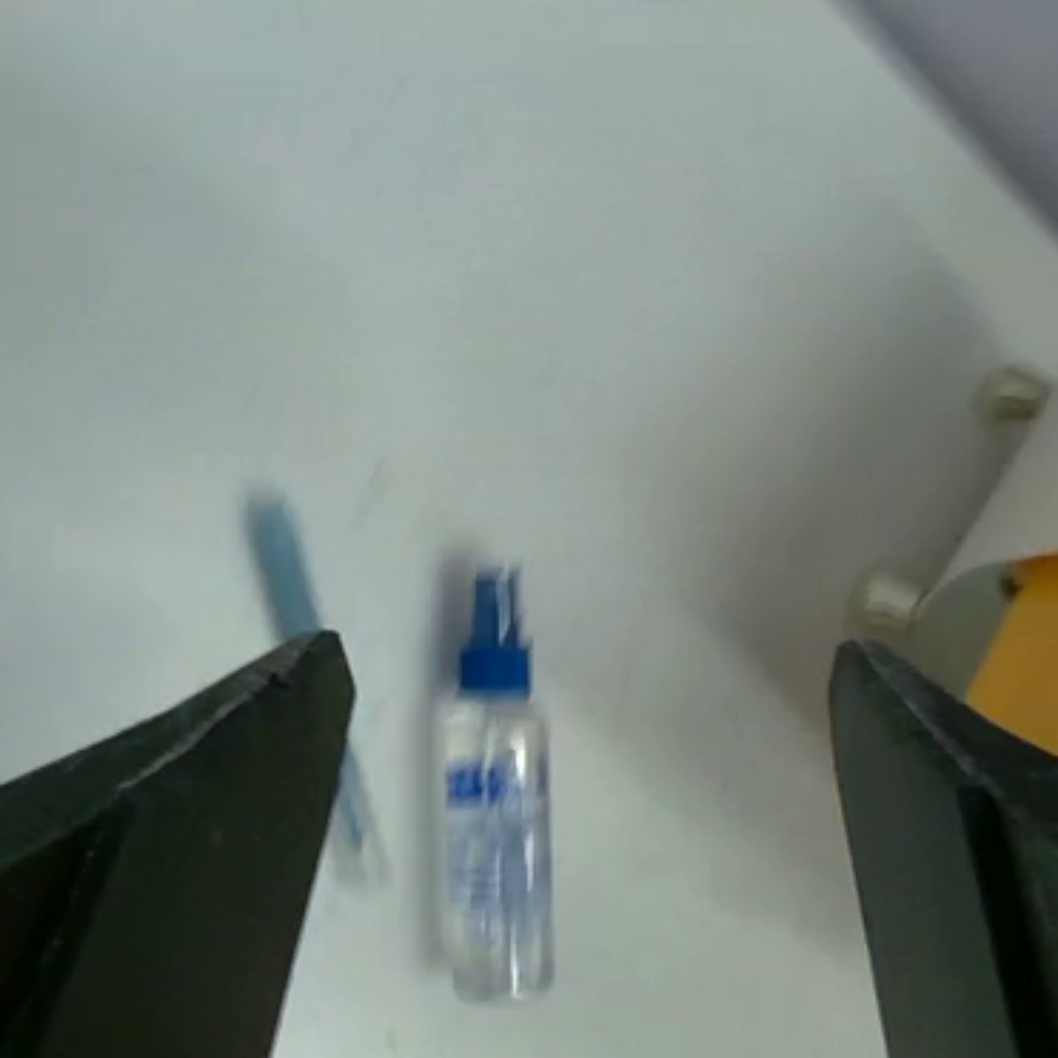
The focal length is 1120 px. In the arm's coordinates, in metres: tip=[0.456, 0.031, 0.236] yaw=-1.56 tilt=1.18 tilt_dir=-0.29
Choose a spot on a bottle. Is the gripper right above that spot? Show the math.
Bottle: pixel (494, 822)
Spot straight below the gripper: (186, 709)
Gap right in the image ≈ 0.092 m
Gap up in the image ≈ -0.033 m
Image right, in the arm's axes = (cos(yaw), sin(yaw)) = (cos(-1.56), sin(-1.56)) = (0.011, -1.000)
Image up, in the arm's axes = (-sin(yaw), cos(yaw)) = (1.000, 0.011)
Move = gap right × image right + gap up × image up = 0.092 × (0.011, -1.000) + (-0.033) × (1.000, 0.011) = (-0.032, -0.092) m
Goal = tip + move = (0.456, 0.031) + (-0.032, -0.092) = (0.424, -0.061) m
Length of the move = √((-0.032)² + (-0.092)²) = 0.097 m
Lined up (within 0.02 m)? 0.097 ≥ 0.02, so no
